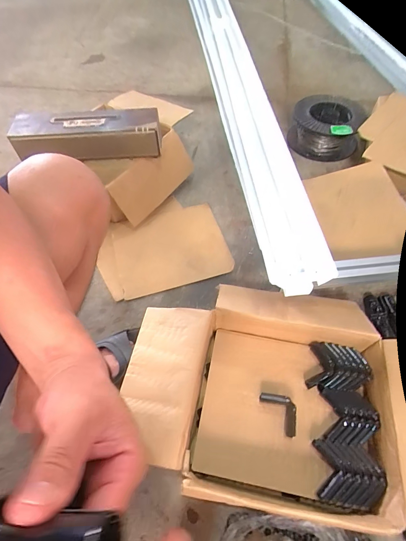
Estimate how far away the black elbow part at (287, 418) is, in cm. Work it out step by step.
Edges: (262, 392), (295, 436)
Physical size ≈ 10.3 cm
Size in the image = √((295 − 262)² + (436 − 392)²) = 55 px
Focal length ≈ 300 px
Distance = focal length × physical size ÷ size in the image = 300 × 10.3 ÷ 55 = 56.2 cm
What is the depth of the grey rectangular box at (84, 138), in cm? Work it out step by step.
Edges: (7, 139), (161, 131)
Physical size ≈ 42.5 cm
Size in the image = √((161 − 7)² + (139 − 131)²) = 154 px
Distance = focal length × physical size ÷ size in the image = 300 × 42.5 ÷ 154 = 82.8 cm
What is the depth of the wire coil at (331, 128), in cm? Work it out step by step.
Edges: (291, 117), (367, 117)
Physical size ≈ 28.4 cm
Size in the image = 367 − 291 = 76 px
Distance = focal length × physical size ÷ size in the image = 300 × 28.4 ÷ 76 = 112.1 cm
